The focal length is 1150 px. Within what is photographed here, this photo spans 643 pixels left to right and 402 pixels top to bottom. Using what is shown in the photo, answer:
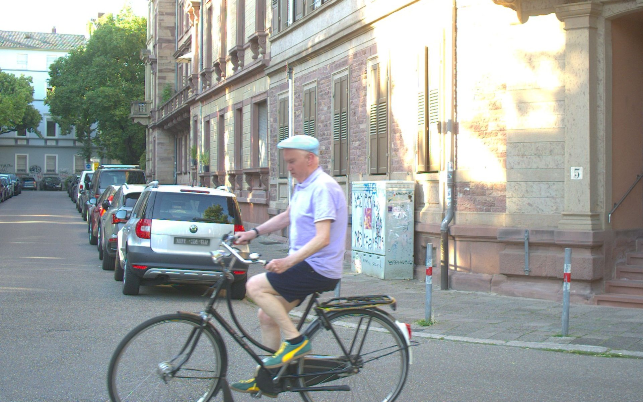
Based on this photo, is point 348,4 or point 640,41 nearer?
point 640,41

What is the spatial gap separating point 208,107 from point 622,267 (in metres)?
31.0

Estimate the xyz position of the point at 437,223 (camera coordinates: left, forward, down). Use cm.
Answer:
(-187, 1819, 42)

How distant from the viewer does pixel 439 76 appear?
18356 mm

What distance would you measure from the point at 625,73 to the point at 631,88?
0.87ft

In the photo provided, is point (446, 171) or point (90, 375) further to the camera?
point (446, 171)

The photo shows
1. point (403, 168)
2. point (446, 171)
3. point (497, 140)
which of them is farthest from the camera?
point (403, 168)

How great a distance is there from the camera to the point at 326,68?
2599 centimetres

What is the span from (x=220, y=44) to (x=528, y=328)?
31.3 metres

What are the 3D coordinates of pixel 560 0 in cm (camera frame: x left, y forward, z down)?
(-332, 1577, -268)

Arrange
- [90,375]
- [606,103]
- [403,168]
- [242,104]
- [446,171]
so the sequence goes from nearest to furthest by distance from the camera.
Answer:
[90,375], [606,103], [446,171], [403,168], [242,104]

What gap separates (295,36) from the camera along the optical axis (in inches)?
1155

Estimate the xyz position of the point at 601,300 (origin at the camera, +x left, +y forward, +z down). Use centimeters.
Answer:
(-373, 1518, 137)

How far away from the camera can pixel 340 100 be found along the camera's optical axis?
2473 cm

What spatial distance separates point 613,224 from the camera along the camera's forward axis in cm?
1534

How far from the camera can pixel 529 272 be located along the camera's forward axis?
634 inches

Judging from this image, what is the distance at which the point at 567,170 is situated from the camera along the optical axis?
15.7 metres

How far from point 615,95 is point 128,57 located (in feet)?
216

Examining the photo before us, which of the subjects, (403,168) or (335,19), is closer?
(403,168)

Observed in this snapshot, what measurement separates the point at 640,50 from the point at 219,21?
94.1 ft

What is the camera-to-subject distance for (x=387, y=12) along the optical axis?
20.6 meters

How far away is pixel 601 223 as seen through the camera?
15217mm

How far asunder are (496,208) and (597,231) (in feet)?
6.25
